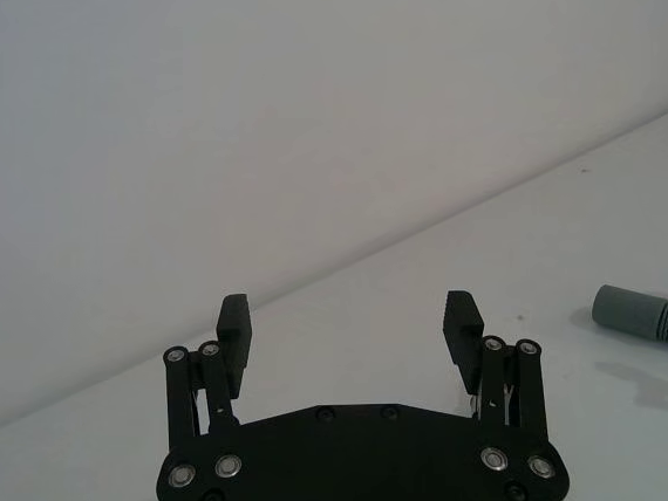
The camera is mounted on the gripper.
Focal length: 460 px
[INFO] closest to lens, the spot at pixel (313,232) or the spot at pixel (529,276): the spot at pixel (529,276)
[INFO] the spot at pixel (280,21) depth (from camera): 34 cm
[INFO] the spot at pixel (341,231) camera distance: 45 cm
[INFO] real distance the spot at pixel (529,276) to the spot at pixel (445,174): 16 cm
